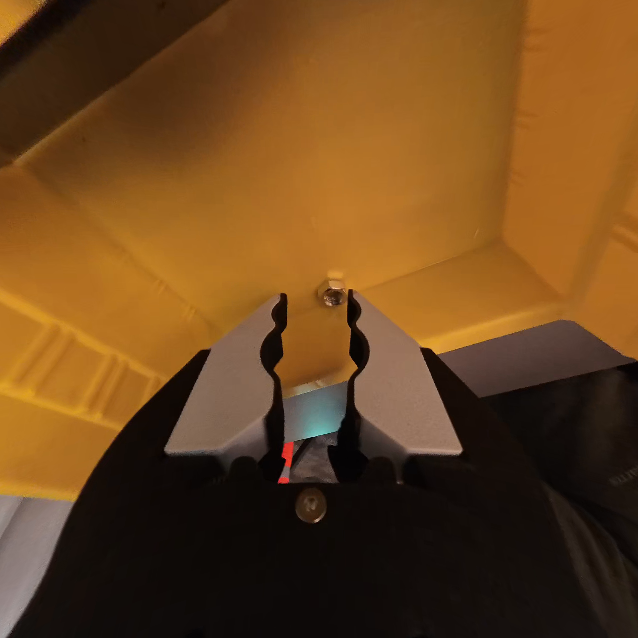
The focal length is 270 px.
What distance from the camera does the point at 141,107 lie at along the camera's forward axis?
3.74 inches

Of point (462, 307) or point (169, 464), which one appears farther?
point (462, 307)

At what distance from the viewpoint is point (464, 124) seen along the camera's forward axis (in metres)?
0.108

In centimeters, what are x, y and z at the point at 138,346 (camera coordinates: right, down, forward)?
(-8.7, 1.3, 12.9)

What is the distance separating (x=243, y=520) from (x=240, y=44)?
0.130m

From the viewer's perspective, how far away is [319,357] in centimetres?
15.8

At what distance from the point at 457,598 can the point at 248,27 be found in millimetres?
145

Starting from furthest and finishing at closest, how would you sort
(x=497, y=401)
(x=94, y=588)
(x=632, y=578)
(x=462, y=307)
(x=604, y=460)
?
1. (x=497, y=401)
2. (x=604, y=460)
3. (x=632, y=578)
4. (x=462, y=307)
5. (x=94, y=588)

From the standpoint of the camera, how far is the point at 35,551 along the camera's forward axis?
1507 millimetres

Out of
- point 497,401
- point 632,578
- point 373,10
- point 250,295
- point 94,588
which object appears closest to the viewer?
point 94,588

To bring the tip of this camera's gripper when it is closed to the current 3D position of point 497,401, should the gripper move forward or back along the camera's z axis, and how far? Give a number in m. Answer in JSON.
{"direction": "forward", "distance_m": 0.194}

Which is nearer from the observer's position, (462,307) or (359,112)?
(359,112)

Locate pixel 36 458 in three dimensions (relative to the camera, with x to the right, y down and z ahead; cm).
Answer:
(-9.2, 4.5, 8.7)

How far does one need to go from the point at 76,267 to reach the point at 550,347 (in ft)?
1.129

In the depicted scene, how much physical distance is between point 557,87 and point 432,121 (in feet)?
0.124

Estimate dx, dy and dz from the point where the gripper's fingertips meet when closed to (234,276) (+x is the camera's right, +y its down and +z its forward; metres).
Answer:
(-0.048, -0.010, 0.000)

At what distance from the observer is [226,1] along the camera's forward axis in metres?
0.078

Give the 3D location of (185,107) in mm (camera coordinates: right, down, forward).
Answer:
(-48, -76, 96)

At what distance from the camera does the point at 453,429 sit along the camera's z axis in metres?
0.068

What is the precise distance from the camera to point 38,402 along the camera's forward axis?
91mm

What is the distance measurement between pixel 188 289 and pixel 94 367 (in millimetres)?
62

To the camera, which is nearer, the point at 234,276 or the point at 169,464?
the point at 169,464

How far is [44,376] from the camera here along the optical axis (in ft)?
0.309

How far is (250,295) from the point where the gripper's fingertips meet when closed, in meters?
0.043

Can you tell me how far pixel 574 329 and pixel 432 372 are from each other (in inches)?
9.03

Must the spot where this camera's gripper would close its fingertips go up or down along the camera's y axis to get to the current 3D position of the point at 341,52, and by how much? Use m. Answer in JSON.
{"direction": "up", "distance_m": 0.074}

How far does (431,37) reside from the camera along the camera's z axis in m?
0.089
